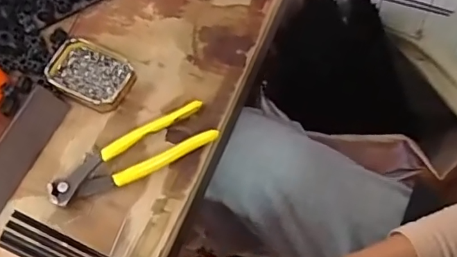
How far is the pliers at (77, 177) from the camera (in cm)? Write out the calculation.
Edge pixels: (46, 185), (203, 104)
Actual size across the line of sight: about 17.0 cm
Apparent size = sqrt((203 - 46)^2 + (185 - 104)^2) = 177 px
Focal length: about 490 px
Distance = focal length * actual size / apparent size = 490 * 17.0 / 177 = 47.1 cm
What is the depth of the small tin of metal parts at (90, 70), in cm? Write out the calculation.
Edge pixels: (55, 52), (125, 96)
Actual size across the line of sight: about 8.7 cm
Apparent size = sqrt((125 - 55)^2 + (96 - 52)^2) = 83 px
Distance = focal length * actual size / apparent size = 490 * 8.7 / 83 = 51.4 cm
